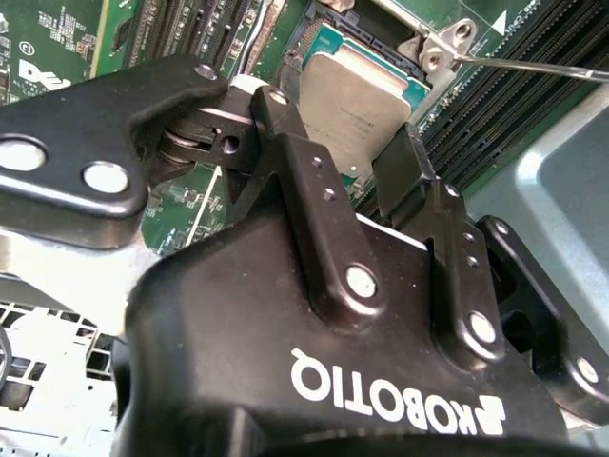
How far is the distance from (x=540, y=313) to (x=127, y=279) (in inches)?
3.61

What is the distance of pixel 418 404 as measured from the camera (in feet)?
0.186

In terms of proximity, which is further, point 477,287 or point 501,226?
point 501,226

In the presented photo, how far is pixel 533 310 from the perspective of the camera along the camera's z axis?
9.3 centimetres

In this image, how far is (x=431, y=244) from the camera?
0.302 feet

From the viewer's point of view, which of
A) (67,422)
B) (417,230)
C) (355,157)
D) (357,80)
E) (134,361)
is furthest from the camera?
(67,422)

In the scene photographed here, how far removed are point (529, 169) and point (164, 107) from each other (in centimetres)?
16.1

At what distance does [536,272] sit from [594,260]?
56 mm

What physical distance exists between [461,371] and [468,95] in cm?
12.4

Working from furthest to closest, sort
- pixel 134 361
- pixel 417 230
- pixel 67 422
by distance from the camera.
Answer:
pixel 67 422, pixel 417 230, pixel 134 361

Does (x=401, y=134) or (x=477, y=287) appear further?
(x=401, y=134)

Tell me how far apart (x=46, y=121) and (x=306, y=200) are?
0.148 feet

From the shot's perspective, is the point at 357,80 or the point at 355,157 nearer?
the point at 357,80

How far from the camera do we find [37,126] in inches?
2.33

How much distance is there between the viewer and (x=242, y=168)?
4.22 inches

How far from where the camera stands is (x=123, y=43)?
128 millimetres

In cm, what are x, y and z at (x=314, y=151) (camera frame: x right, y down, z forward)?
(0.2, -1.7, 8.4)

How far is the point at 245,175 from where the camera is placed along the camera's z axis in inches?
4.28

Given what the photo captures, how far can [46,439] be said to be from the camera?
8.30 inches

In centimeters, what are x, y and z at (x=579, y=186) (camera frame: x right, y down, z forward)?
(11.1, -1.7, 15.1)

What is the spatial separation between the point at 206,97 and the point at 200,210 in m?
0.113

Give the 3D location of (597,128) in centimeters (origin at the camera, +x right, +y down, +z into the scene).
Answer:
(12.0, -4.1, 15.3)

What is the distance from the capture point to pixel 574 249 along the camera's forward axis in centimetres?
14.1
